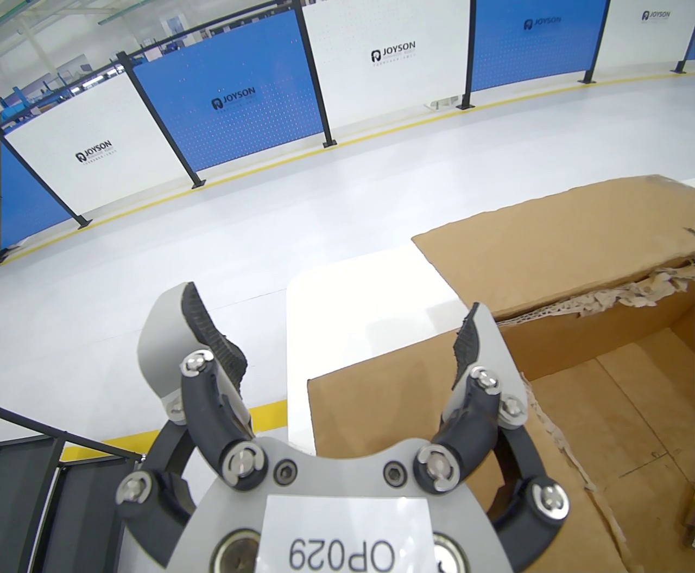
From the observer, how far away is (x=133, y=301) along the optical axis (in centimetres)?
159.3

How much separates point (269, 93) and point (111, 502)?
279.9cm

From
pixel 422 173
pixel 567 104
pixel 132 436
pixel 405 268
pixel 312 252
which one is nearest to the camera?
pixel 405 268

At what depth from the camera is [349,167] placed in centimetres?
210.2

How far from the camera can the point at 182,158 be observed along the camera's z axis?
7.766 ft

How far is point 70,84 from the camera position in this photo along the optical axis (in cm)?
182.5

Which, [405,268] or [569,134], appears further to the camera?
[569,134]

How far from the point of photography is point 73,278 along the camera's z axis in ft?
6.29

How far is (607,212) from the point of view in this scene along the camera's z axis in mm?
211

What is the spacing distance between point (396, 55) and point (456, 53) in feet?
1.87

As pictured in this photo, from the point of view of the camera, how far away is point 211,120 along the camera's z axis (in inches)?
87.18

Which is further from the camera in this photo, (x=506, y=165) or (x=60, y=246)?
(x=60, y=246)

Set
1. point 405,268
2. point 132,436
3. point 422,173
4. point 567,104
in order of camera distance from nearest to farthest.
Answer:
point 405,268 < point 132,436 < point 422,173 < point 567,104

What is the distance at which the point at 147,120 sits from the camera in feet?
6.95

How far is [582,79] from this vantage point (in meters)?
2.48

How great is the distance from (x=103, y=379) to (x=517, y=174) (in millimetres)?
2679

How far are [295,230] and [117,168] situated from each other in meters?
2.04

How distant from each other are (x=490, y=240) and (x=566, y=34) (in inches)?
145.73

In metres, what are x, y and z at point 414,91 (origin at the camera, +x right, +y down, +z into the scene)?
(0.721, -1.873, 2.347)

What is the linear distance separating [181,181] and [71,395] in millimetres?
2068

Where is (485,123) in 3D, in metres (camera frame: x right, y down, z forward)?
(1.303, -1.487, 2.207)

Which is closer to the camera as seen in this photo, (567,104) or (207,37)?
(207,37)

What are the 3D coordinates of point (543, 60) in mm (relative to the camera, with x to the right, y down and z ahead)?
(2015, -2263, 2292)
